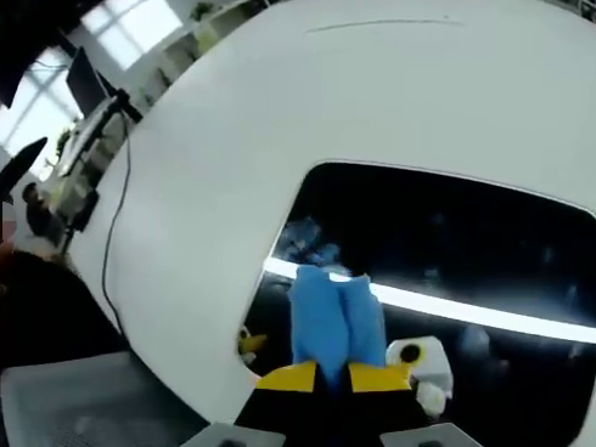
Q1. Where along the depth axis is the blue cleaning cloth at (336, 322), counting from the camera?
[a] 0.19 metres [b] 0.10 metres
A1. b

Q2. Where along the depth axis is the white table at (403, 85), counting from the camera?
[a] 0.22 metres [b] 0.39 metres
A2. a

Q3. Where along the depth axis is pixel (212, 230), counting from the camera?
[a] 0.12 metres [b] 0.07 metres [c] 0.22 metres
A3. c

Q4. Where along the depth axis is pixel (273, 374), counting from the camera?
[a] 0.08 metres [b] 0.04 metres [c] 0.16 metres
A4. a

